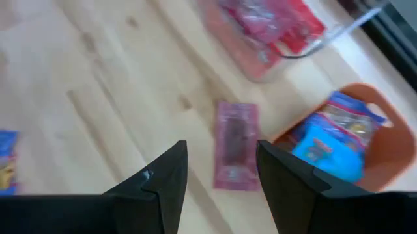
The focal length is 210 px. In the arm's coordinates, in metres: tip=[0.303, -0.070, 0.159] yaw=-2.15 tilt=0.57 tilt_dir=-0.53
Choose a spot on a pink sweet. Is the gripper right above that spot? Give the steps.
Pink sweet: pixel (236, 153)
Going straight down, the gripper lands at: (220, 157)
Offset right in the image ~ 0.021 m
Offset up in the image ~ 0.005 m
Image right, in the arm's axes = (cos(yaw), sin(yaw)) = (cos(-2.15), sin(-2.15)) = (-0.547, -0.837)
Image up, in the arm's axes = (-sin(yaw), cos(yaw)) = (0.837, -0.547)
Move = offset right * image right + offset up * image up = 0.021 * (-0.547, -0.837) + 0.005 * (0.837, -0.547) = (-0.007, -0.020) m
Target = tip + move = (0.303, -0.070) + (-0.007, -0.020) = (0.296, -0.090) m
Distance to move = sqrt((-0.007)**2 + (-0.020)**2) = 0.021 m
Lined up (within 0.02 m)? 0.021 >= 0.02, so no
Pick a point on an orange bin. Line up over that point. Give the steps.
Orange bin: pixel (368, 157)
Going straight down, the gripper lands at: (220, 157)
Offset right in the image ~ 0.183 m
Offset up in the image ~ 0.000 m
Image right, in the arm's axes = (cos(yaw), sin(yaw)) = (cos(-2.15), sin(-2.15)) = (-0.547, -0.837)
Image up, in the arm's axes = (-sin(yaw), cos(yaw)) = (0.837, -0.547)
Move = offset right * image right + offset up * image up = 0.183 * (-0.547, -0.837) + 0.000 * (0.837, -0.547) = (-0.100, -0.153) m
Target = tip + move = (0.303, -0.070) + (-0.100, -0.153) = (0.203, -0.223) m
Distance to move = sqrt((-0.100)**2 + (-0.153)**2) = 0.183 m
Lined up already (within 0.02 m)? 0.183 >= 0.02, so no
